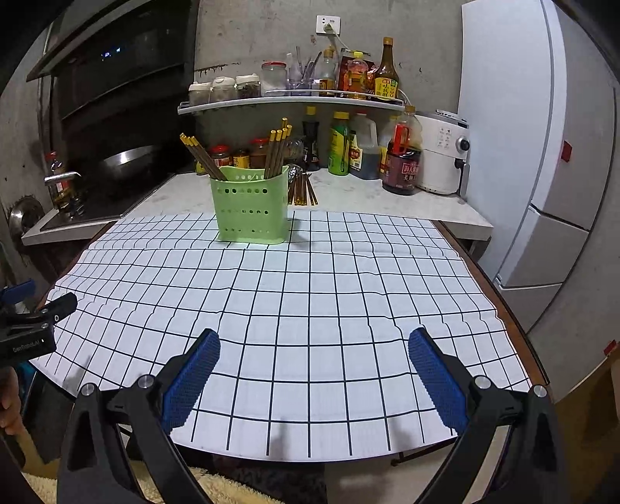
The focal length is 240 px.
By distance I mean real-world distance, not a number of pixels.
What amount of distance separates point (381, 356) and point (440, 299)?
6.20 inches

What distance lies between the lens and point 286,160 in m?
0.818

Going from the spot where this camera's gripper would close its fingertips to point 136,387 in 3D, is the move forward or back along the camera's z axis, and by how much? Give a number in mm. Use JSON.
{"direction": "back", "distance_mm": 73}

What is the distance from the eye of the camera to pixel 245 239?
1.496 ft

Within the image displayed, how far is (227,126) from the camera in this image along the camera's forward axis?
2.586 feet

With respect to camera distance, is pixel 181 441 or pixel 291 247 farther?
pixel 291 247

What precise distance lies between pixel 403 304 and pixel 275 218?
0.266 metres

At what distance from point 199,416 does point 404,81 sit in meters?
1.107

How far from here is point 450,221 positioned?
59.6cm

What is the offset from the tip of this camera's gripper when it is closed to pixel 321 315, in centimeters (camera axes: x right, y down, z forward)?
(1.0, 3.2, 18.9)

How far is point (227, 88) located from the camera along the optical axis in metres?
0.623

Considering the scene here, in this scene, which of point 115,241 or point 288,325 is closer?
point 288,325

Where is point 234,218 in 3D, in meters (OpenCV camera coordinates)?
(-0.150, -0.087, 0.430)

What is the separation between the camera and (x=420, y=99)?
0.716 metres

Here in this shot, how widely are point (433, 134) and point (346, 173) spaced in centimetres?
35.9

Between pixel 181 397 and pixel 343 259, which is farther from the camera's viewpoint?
pixel 343 259

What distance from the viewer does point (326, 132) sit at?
0.804m

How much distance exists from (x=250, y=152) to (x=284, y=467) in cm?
94.1

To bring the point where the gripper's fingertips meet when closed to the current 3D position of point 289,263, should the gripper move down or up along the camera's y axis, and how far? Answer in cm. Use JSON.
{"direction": "up", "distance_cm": 4.0}

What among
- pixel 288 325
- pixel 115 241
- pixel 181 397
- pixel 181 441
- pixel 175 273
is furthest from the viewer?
pixel 115 241

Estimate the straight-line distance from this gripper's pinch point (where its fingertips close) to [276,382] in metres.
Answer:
0.151

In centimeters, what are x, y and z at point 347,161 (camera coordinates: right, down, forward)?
(12.8, -38.3, 82.3)

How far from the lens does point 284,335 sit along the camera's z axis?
289mm

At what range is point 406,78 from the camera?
26.32 inches

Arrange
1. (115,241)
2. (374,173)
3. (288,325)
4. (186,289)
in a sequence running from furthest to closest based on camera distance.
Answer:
1. (374,173)
2. (115,241)
3. (186,289)
4. (288,325)

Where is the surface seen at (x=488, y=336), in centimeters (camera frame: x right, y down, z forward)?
(26.8, 10.9, 28.0)

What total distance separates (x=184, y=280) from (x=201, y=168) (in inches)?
26.18
